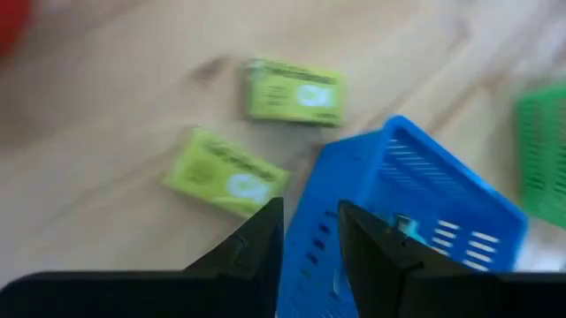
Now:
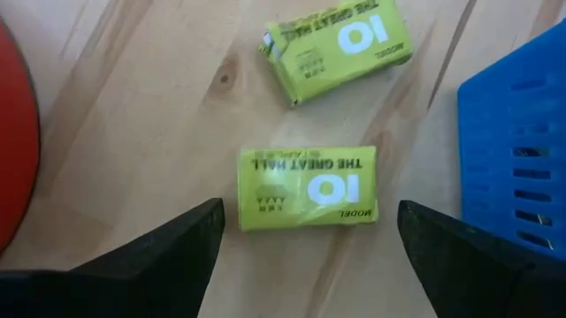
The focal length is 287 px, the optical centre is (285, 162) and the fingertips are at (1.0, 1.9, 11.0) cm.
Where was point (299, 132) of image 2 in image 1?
[242, 138]
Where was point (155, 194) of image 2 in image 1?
[103, 128]
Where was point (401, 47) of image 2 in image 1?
[335, 117]
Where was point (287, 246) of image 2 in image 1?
[194, 213]
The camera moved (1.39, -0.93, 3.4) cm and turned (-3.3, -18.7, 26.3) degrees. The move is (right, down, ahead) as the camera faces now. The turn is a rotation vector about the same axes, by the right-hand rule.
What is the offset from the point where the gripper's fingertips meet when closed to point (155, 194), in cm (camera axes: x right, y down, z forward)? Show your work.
Match in image 1: (103, 128)
Lens distortion: small
With the camera's turn undone = (103, 128) rotated by (3.3, 18.7, -26.3) degrees = (212, 171)
Disparity in x = 212 - 155 = 57 px
Pixels from centre = 212 - 285 = -73 px
Depth = (focal length * move right - pixels from centre * move ahead) / disparity = (287 * 1.39 - (-73) * 3.4) / 57 = (398.93 - (-248.2)) / 57 = 647.13 / 57 = 11.4 cm
Right of the camera = (x - centre x) * depth / focal length = (155 - 285) * 11.4 / 287 = -5.2 cm
Down from the camera = (y - centre y) * depth / focal length = (194 - 162) * 11.4 / 287 = 1.3 cm
Offset = (right, down, depth) - fingertips = (-5.2, 1.3, 11.4) - (1.0, 1.9, 11.0) = (-6.2, -0.6, 0.4) cm
Between the fingers? no
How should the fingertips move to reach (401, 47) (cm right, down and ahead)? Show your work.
Match in image 1: (335, 117)
Lens distortion: small
With the camera's turn undone = (335, 117) rotated by (3.3, 18.7, -26.3) degrees = (405, 52)
Disparity in y = 52 - 47 = 5 px, too small to triangulate
Depth ~ 11.8 cm
Right of the camera = (x - centre x) * depth / focal length = (401 - 285) * 11.8 / 287 = 4.8 cm
Down from the camera = (y - centre y) * depth / focal length = (47 - 162) * 11.8 / 287 = -4.7 cm
Offset = (right, down, depth) - fingertips = (4.8, -4.7, 11.8) - (1.0, 1.9, 11.0) = (3.8, -6.6, 0.8) cm
Between the fingers? no
